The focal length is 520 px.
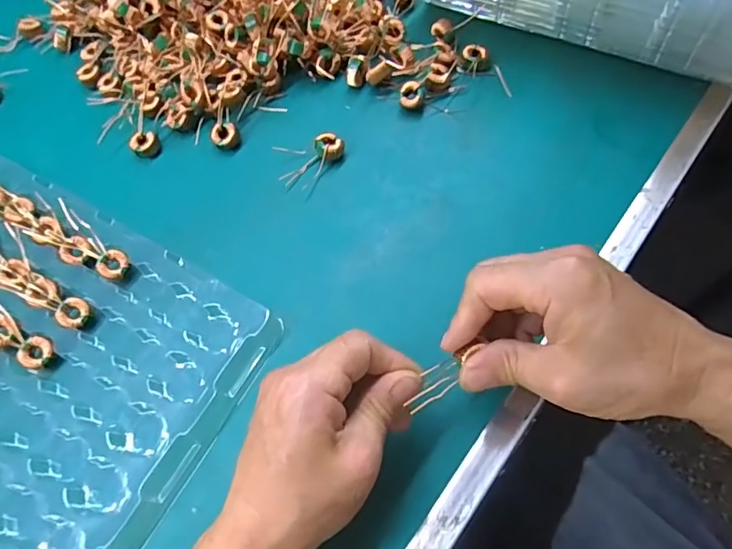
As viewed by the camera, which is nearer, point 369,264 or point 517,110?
point 369,264

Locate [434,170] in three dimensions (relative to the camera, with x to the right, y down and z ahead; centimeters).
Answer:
(5.2, -7.9, 39.7)

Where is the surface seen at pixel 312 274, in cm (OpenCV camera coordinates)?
(-3.8, 0.0, 37.1)

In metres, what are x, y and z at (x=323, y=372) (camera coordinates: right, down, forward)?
(-0.021, 0.048, 0.255)

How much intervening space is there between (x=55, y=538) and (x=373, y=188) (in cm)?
30.0

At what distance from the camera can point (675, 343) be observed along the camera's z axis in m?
0.230

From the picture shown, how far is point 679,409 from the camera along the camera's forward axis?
23.3 cm

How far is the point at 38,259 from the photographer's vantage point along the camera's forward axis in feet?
1.245

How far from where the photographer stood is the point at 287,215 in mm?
389

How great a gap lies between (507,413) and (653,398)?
0.093 metres

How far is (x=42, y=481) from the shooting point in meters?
0.314

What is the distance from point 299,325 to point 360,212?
97 mm

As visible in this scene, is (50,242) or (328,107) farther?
(328,107)

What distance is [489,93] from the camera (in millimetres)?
421

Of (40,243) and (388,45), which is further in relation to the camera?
(388,45)

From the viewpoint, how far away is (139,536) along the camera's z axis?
0.984 ft

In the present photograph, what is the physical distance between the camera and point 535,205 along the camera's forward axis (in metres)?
0.372

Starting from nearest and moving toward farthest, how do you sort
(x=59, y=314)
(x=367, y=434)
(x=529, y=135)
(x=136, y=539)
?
(x=367, y=434) → (x=136, y=539) → (x=59, y=314) → (x=529, y=135)

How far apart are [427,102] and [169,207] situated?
22.0 cm

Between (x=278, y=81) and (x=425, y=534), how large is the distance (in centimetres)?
35.5

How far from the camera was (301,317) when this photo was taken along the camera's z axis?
13.99 inches

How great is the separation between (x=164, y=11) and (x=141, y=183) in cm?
16.1

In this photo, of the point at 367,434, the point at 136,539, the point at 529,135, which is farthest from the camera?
the point at 529,135
